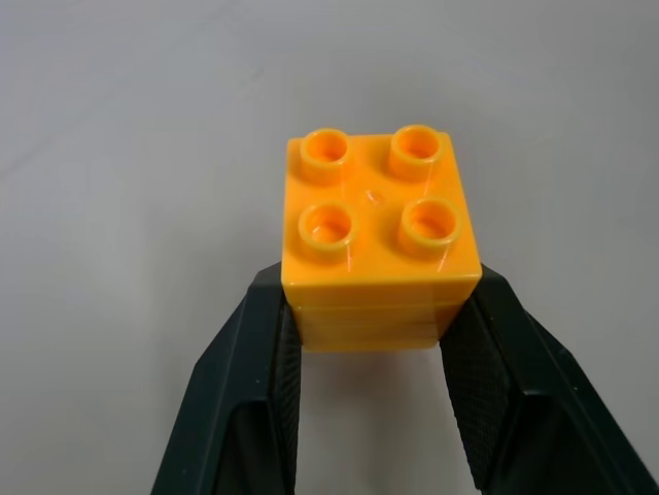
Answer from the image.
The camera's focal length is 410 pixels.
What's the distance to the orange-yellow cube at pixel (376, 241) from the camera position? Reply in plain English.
The camera sees the orange-yellow cube at pixel (376, 241) at a depth of 2.7 inches.
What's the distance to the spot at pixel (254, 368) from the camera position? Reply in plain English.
The camera sees the spot at pixel (254, 368) at a depth of 2.4 inches.
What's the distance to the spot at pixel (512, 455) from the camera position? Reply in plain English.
The camera sees the spot at pixel (512, 455) at a depth of 2.4 inches.
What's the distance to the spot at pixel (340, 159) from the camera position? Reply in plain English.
The camera sees the spot at pixel (340, 159) at a depth of 2.9 inches.
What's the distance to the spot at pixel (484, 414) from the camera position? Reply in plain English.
The camera sees the spot at pixel (484, 414) at a depth of 2.6 inches.
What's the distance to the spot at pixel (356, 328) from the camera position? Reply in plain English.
The camera sees the spot at pixel (356, 328) at a depth of 3.2 inches.
